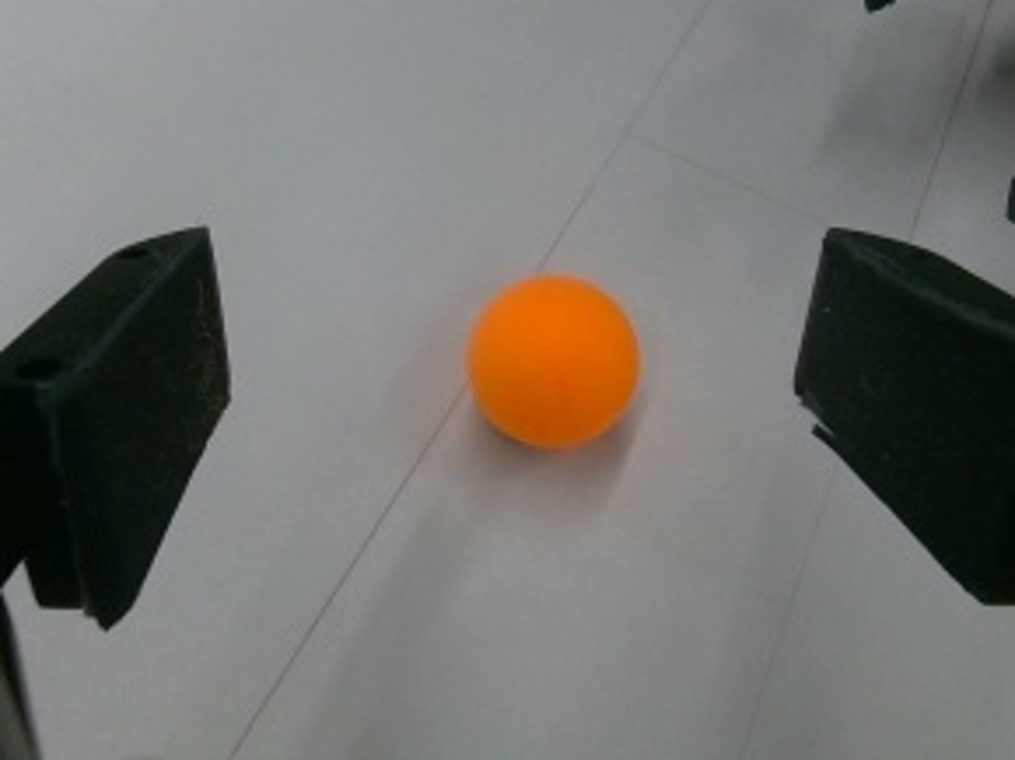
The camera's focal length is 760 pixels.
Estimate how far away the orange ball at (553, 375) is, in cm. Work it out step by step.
Actual span: about 3.9 cm
Opposite edges: (553, 274), (553, 450)
Span in the image = 450 - 274 = 176 px
Depth = focal length * actual span / span in the image = 760 * 3.9 / 176 = 16.8 cm
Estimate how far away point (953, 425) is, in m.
0.080
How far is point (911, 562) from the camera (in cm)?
18.1
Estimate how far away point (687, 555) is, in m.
0.179
